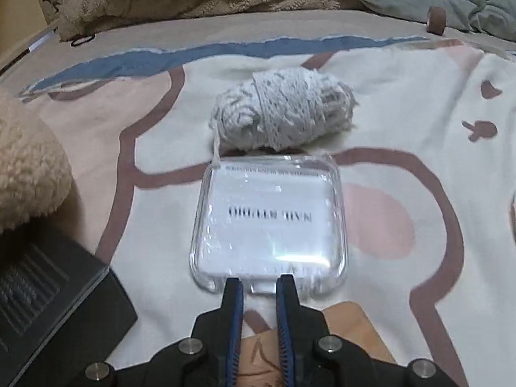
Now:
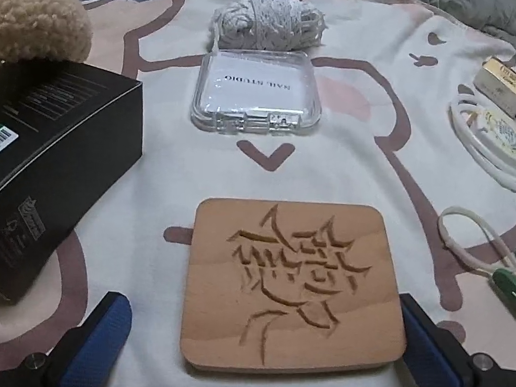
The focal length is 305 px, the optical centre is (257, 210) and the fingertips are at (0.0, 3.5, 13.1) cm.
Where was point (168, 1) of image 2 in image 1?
[167, 80]
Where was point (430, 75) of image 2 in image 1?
[489, 155]
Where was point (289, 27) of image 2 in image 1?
[308, 115]
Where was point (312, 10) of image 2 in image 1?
[334, 87]
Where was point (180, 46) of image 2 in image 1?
[180, 149]
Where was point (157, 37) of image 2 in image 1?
[155, 135]
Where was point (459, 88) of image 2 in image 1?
out of view
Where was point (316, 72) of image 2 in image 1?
[344, 182]
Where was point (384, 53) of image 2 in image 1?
[433, 133]
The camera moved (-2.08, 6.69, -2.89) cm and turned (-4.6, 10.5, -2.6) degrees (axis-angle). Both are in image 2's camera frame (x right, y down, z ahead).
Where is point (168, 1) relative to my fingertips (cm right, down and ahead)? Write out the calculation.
In image 1: (167, 80)
Lens distortion: too large to triangulate
Depth by eye ≈ 21.4 cm
Right of the camera ≈ -7.8 cm
Down from the camera ≈ -18.5 cm
From the fingertips = (right, down, depth) − fingertips = (-7.8, -18.5, 21.4) − (0.0, 3.5, 13.1) = (-7.8, -22.0, 8.3) cm
Is that point where the fingertips would close? no
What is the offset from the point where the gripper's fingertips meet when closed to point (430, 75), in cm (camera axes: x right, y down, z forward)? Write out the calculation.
In image 1: (489, 155)
Lens distortion: too large to triangulate
Depth by eye ≈ 19.9 cm
Right of the camera ≈ 14.0 cm
Down from the camera ≈ -10.9 cm
From the fingertips = (right, down, depth) − fingertips = (14.0, -10.9, 19.9) − (0.0, 3.5, 13.1) = (14.0, -14.4, 6.8) cm
Is that point where the fingertips would close? no
